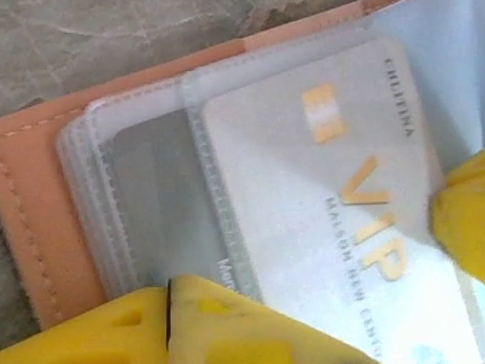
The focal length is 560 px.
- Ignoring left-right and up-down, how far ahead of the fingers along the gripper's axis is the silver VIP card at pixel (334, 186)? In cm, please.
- Still 2.6 cm.
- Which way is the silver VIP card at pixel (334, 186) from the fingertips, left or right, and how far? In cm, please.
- Best guess: 3.2 cm to the right.
